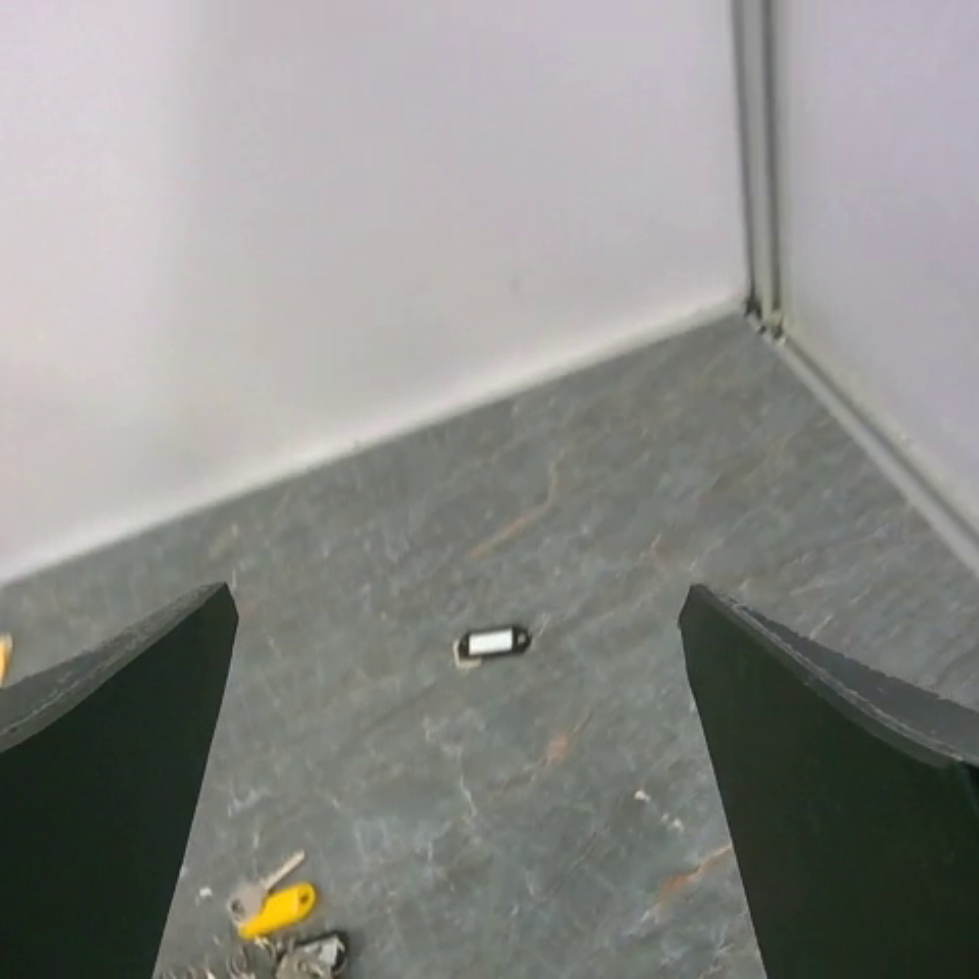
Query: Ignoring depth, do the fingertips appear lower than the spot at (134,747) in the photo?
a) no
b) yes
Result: a
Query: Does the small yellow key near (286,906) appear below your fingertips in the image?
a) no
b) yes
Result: b
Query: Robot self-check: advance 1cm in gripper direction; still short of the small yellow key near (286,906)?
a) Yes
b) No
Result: a
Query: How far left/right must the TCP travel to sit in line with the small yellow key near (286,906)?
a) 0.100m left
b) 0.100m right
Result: a
